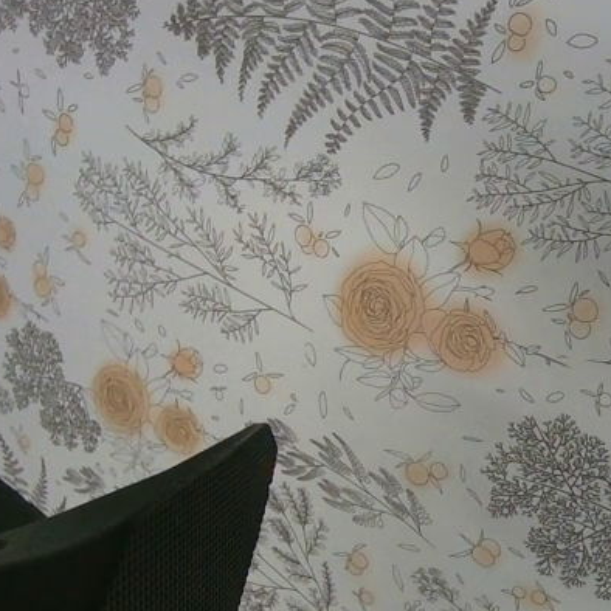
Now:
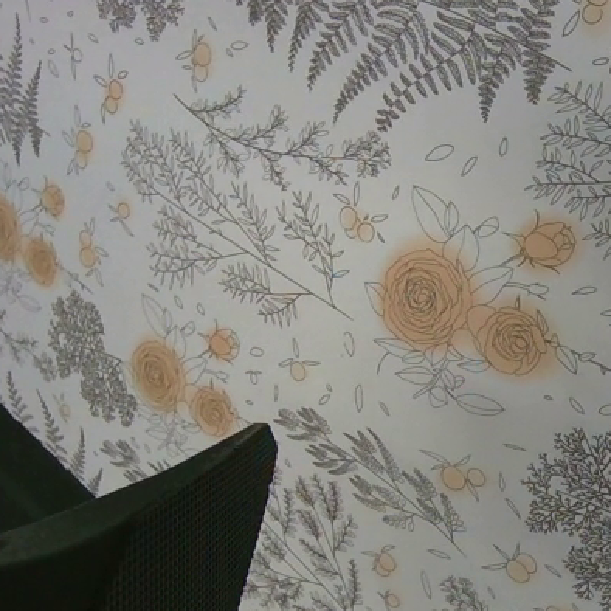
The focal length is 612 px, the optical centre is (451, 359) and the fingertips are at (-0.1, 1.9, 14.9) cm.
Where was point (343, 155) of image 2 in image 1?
[295, 177]
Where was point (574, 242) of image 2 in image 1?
[514, 247]
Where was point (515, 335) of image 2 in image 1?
[466, 335]
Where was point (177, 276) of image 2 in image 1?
[137, 300]
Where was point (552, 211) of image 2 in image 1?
[493, 220]
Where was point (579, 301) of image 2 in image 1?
[522, 300]
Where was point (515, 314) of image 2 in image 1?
[465, 315]
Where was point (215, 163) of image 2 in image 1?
[170, 190]
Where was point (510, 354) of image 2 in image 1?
[463, 353]
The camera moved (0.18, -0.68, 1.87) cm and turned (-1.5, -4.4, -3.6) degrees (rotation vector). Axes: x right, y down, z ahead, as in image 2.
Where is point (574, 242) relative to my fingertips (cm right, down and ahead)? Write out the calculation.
In image 1: (514, 247)
Lens distortion: small
Corrected for the turn = (514, 247) rotated by (1.5, 4.4, 3.6) degrees = (570, 235)
Shift in y = 235 - 242 = -7 px, too small to triangulate
Depth by eye ≈ 22.0 cm
Right of the camera = (x - centre x) · depth / focal length = (574 - 451) · 22.0 / 612 = 4.4 cm
Down from the camera = (y - centre y) · depth / focal length = (242 - 359) · 22.0 / 612 = -4.2 cm
Offset = (right, down, depth) - fingertips = (4.4, -4.2, 22.0) - (-0.1, 1.9, 14.9) = (4.5, -6.1, 7.1) cm
Would the fingertips close on that exact spot? no
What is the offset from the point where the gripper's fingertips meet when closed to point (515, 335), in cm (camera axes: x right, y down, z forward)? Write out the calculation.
In image 1: (466, 335)
Lens distortion: small
Corrected for the turn = (466, 335) rotated by (1.5, 4.4, 3.6) degrees = (515, 321)
Shift in y = 321 - 335 = -14 px
Pixels from centre = 321 - 359 = -38 px
Depth = (focal length · move down - pixels from centre · move ahead) / shift = (612 · (-0.68) - (-38) · 1.87) / (-14) = (-416.16 - (-71.06)) / (-14) = -345.1 / (-14) = 24.7 cm
Right of the camera = (x - centre x) · depth / focal length = (515 - 451) · 24.7 / 612 = 2.6 cm
Down from the camera = (y - centre y) · depth / focal length = (335 - 359) · 24.7 / 612 = -1.0 cm
Offset = (right, down, depth) - fingertips = (2.6, -1.0, 24.7) - (-0.1, 1.9, 14.9) = (2.7, -2.9, 9.8) cm
Would the fingertips close on that exact spot? no
